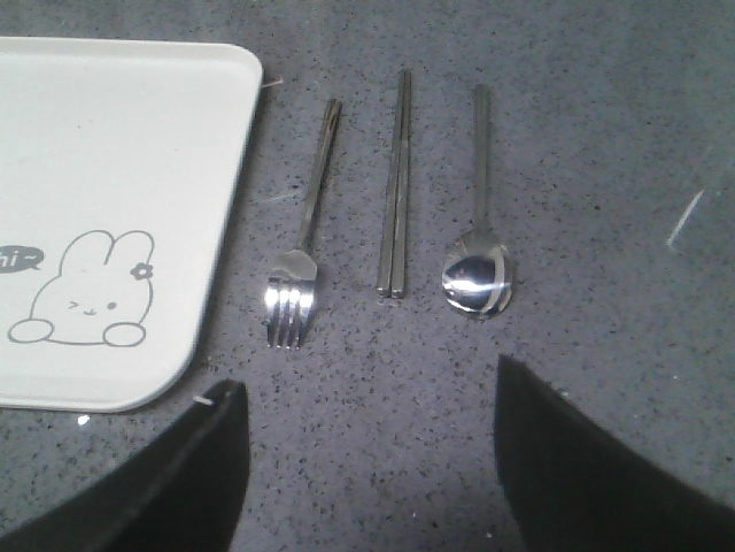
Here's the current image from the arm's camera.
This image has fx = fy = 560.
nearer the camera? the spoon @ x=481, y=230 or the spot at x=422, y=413 That would be the spot at x=422, y=413.
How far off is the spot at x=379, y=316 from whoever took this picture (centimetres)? I'd estimate 28.5cm.
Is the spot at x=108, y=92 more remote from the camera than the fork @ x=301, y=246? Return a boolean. true
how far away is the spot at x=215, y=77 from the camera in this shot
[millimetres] 393mm, roughly.
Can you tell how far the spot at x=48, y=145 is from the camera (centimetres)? That's 35.5cm.
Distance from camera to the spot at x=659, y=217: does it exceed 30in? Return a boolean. false
